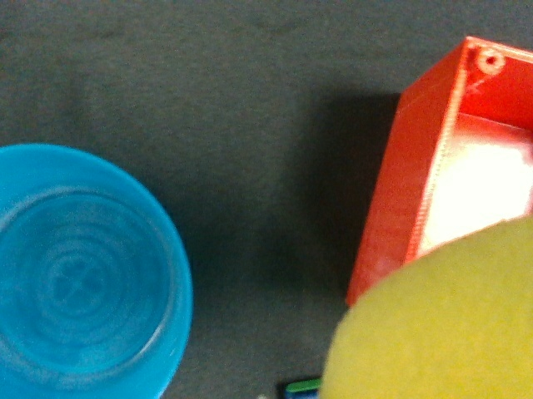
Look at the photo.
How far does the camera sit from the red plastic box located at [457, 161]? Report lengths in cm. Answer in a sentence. The distance from the camera to the red plastic box located at [457, 161] is 23.3 centimetres.
